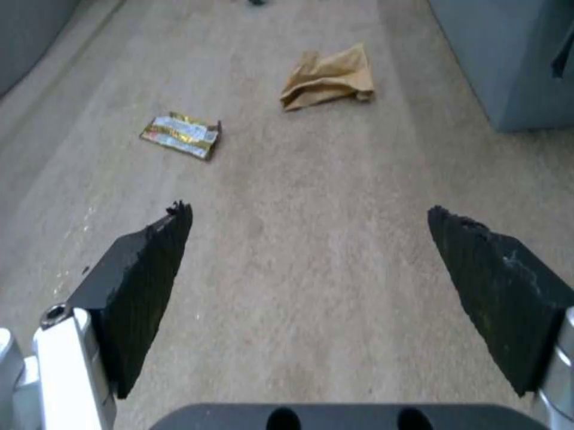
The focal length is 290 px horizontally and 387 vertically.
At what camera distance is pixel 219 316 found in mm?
382

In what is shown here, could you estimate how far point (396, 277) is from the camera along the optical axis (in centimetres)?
37.1

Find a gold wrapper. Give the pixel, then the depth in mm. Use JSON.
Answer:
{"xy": [181, 135], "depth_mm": 604}

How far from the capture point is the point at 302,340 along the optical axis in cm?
34.9

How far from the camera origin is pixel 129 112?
0.702 meters

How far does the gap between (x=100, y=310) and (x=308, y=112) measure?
1.822ft

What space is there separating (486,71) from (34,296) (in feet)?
2.559

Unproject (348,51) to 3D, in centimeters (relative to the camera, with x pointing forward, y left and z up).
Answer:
(55.2, -11.6, 23.7)

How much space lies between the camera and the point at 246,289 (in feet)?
1.302

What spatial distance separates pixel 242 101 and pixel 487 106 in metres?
0.470

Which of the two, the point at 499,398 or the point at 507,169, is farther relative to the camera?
the point at 507,169

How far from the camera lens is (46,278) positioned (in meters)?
0.467

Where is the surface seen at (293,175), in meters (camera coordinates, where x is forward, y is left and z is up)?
(0.498, -0.009, 0.053)

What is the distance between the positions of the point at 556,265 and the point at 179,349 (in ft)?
1.530

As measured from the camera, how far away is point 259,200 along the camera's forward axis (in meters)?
0.479

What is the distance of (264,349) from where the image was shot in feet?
1.149

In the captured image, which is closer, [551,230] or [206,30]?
[551,230]

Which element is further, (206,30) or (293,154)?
(206,30)
